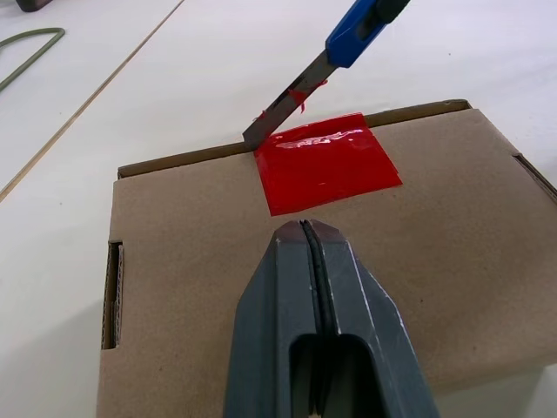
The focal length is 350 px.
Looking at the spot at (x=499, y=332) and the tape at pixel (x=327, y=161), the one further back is the tape at pixel (x=327, y=161).
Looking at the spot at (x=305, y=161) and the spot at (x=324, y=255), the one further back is the spot at (x=305, y=161).
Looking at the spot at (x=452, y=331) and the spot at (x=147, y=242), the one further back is the spot at (x=147, y=242).
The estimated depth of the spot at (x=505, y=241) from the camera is one hundred three millimetres.
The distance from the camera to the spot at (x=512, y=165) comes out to one hundred nineteen millimetres.
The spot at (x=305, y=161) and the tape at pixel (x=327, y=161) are eight millimetres apart.
